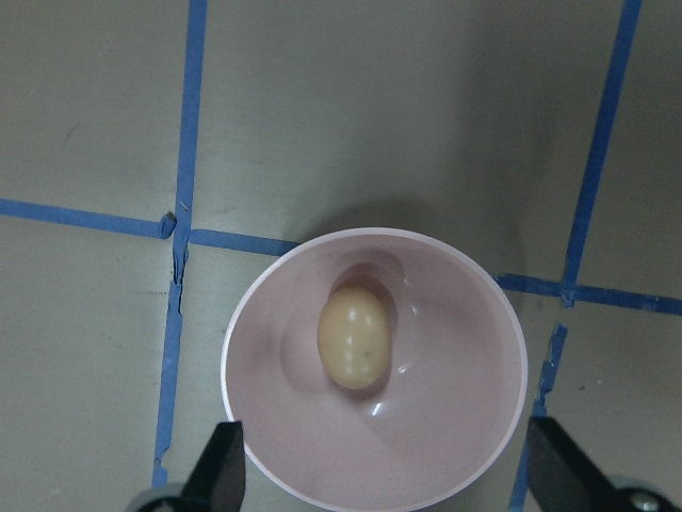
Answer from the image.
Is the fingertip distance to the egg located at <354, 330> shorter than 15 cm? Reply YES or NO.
YES
